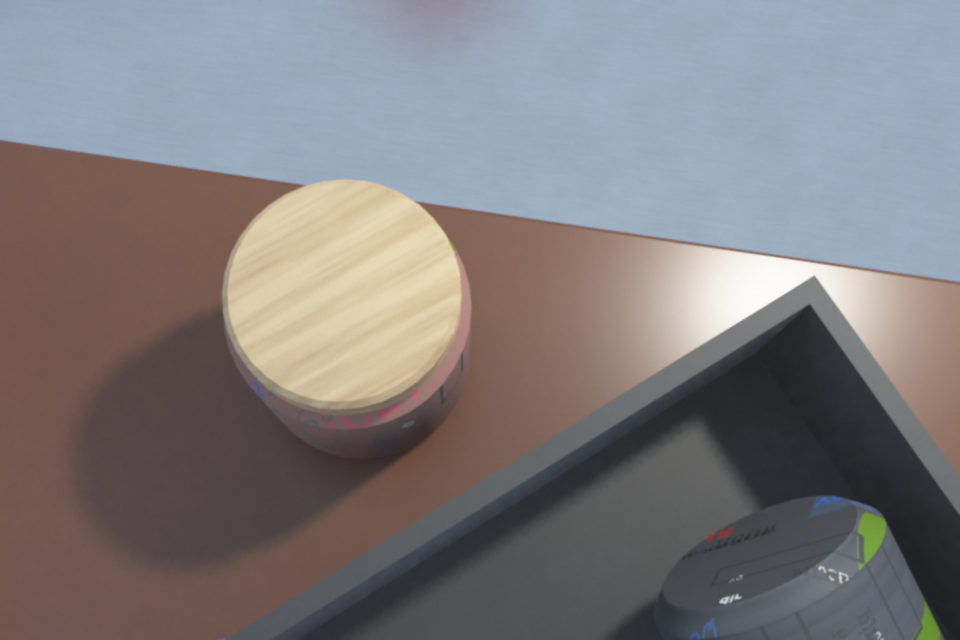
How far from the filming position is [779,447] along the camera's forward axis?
0.444 meters

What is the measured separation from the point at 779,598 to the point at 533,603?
0.122 m

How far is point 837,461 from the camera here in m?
0.437

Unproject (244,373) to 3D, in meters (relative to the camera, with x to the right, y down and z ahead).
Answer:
(-0.075, 0.017, 0.374)

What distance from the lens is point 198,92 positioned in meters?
1.280

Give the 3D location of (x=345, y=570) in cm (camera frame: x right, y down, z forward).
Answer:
(-4.1, 7.7, 36.0)

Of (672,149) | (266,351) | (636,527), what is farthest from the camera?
(672,149)

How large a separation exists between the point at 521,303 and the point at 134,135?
91.6 cm

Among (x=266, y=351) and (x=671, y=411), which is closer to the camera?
(x=266, y=351)

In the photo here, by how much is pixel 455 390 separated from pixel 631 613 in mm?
105

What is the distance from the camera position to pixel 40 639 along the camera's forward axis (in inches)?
16.74

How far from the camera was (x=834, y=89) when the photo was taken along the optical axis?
1292mm

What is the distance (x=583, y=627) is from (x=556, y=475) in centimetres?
5.6

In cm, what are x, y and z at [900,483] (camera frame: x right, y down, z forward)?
(14.1, 5.5, 39.5)

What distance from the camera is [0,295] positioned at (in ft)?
1.500

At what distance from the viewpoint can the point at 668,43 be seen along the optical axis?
130.3 centimetres

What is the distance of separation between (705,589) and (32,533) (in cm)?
24.7

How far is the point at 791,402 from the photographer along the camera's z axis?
447 millimetres

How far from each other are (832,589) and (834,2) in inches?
44.26

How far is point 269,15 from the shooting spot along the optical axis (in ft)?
4.280

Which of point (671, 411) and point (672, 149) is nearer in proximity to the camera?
point (671, 411)

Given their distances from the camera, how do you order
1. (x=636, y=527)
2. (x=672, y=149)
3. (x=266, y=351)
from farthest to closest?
(x=672, y=149) > (x=636, y=527) > (x=266, y=351)

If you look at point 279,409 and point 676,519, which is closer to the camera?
point 279,409
